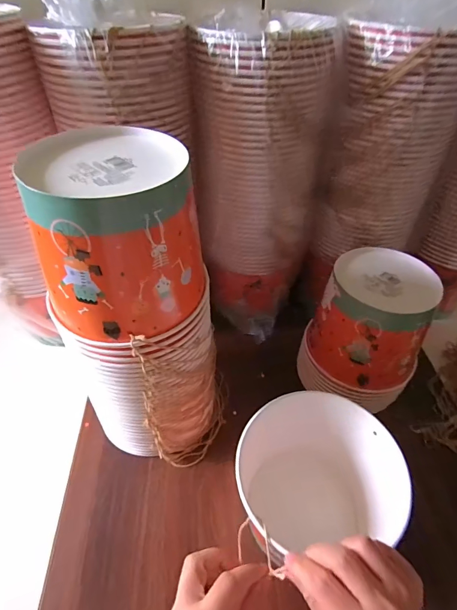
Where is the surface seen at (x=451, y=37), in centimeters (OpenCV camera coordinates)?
(21.8, -26.2, 34.6)

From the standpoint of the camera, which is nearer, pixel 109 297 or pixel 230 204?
pixel 109 297

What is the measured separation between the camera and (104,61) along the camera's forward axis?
1.113 feet

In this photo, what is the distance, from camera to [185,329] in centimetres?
34.9

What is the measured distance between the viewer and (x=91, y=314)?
299 millimetres

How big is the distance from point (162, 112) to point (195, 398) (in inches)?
13.17

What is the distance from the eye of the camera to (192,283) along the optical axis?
1.102ft

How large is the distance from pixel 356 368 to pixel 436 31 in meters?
0.377

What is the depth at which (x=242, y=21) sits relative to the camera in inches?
15.39

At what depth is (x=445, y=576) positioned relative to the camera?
421 millimetres

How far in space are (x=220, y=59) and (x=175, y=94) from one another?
2.45 inches

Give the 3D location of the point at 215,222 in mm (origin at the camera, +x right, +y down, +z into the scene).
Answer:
(-17, -115, 489)

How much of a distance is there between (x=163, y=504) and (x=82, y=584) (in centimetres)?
11.1

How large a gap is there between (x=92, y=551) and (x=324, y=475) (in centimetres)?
29.0

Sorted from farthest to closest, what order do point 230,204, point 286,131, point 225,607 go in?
point 230,204, point 286,131, point 225,607

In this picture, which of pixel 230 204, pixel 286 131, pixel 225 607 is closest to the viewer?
pixel 225 607

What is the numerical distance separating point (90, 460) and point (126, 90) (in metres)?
0.452

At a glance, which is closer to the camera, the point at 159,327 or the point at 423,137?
the point at 159,327

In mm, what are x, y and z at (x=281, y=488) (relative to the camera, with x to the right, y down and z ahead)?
(68, 232, 449)

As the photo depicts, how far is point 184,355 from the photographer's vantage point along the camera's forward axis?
0.366 metres

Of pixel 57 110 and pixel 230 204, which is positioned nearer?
pixel 57 110

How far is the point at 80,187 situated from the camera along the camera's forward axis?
0.264m

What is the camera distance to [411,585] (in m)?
0.260
